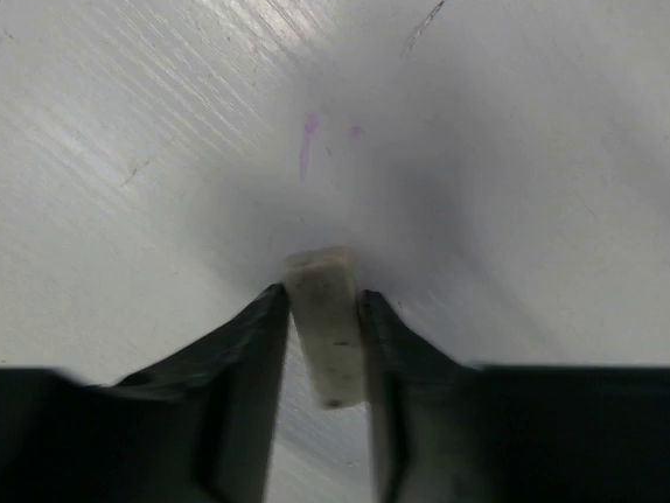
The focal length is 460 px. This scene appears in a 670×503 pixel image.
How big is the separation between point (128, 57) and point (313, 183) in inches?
2.43

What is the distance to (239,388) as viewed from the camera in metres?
0.080

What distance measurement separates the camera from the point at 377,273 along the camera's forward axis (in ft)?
0.488

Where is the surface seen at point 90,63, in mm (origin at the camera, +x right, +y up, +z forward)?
(-68, 52, 126)

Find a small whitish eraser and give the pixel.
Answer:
(327, 326)

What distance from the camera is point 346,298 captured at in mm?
143

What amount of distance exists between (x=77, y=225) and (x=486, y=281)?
0.132 m

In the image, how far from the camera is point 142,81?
12.8cm

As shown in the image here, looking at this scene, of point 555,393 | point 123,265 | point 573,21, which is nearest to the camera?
point 555,393

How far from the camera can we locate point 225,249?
14.6 cm

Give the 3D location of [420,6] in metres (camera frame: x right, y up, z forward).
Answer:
(0.023, 0.066, 0.121)

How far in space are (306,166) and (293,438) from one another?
0.339 feet

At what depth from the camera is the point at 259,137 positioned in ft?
0.438

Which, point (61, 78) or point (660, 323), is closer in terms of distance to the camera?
point (61, 78)

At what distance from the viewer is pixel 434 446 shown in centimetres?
4.2

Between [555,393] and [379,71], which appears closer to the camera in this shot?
[555,393]

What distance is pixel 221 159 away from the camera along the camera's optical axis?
13.6cm

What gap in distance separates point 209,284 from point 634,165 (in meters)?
0.137
